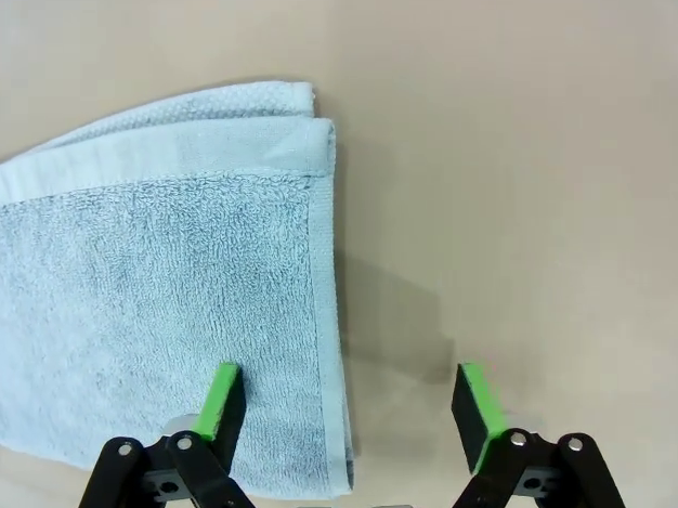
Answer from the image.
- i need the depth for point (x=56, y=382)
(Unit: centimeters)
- About 17.1 cm.
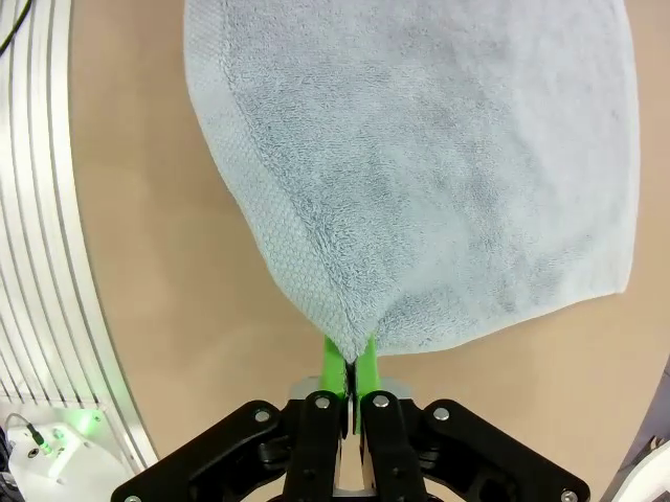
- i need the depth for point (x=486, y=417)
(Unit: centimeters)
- About 30.4 cm.
